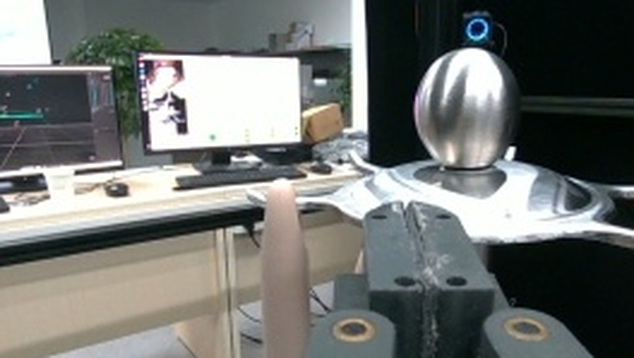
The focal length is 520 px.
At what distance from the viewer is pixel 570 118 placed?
117.2 cm

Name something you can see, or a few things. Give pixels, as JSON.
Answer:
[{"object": "crown", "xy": [479, 193]}]

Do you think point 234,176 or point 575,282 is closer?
point 575,282

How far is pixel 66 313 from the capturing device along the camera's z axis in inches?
58.45

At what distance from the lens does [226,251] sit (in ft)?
5.501

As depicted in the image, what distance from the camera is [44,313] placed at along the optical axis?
145.8 centimetres

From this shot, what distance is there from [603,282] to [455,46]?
2.261 ft

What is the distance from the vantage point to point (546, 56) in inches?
47.73

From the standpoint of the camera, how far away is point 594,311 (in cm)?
114.5

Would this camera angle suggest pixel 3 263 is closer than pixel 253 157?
Yes

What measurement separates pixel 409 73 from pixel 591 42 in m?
0.457

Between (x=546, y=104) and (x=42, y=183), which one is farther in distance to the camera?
(x=42, y=183)

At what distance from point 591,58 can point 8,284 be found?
60.33 inches

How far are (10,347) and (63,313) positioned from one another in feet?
0.480

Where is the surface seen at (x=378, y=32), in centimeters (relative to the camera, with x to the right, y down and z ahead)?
(16.1, -37.4, 135.5)

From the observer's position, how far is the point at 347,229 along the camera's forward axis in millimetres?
1890

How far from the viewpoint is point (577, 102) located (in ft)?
3.719

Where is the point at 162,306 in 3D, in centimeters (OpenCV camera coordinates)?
(-46.8, 39.1, 162.0)
